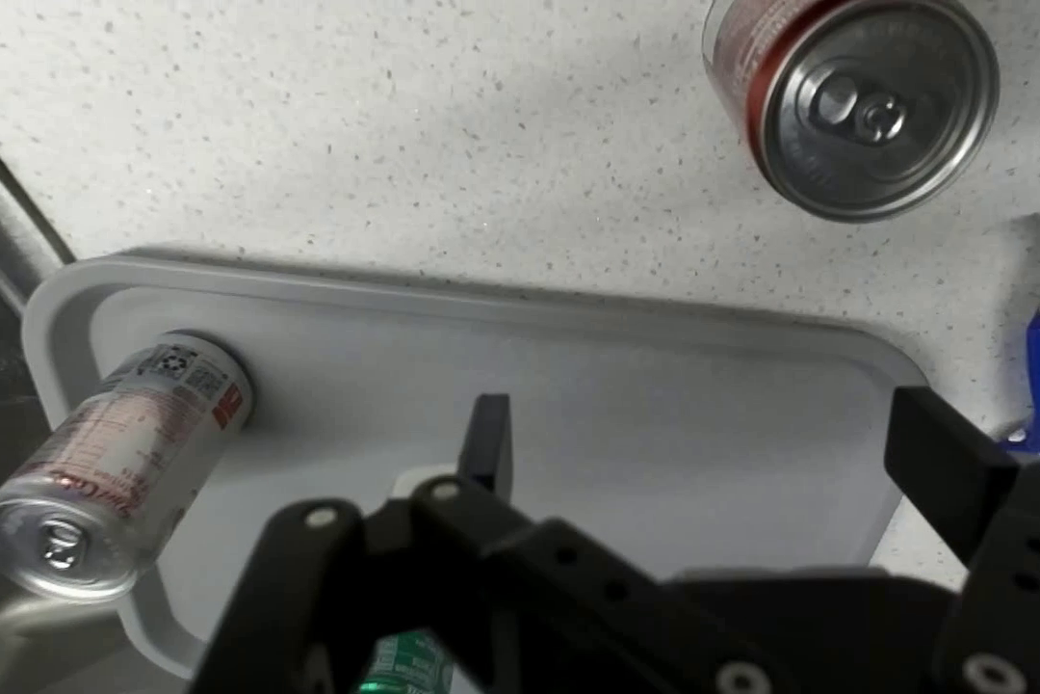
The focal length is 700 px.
Q1. checking depth order, the green can seen at [409, 661] or the silver-grey can seen at [137, 453] nearer the camera?
A1. The silver-grey can

Q2. How broad is the silver-grey can seen at [137, 453]? (in centimeters)
A2. 5.6 cm

Q3. What's the range from the camera to the red can seen at [870, 106]? (in centimeters)
A3. 16.5 cm

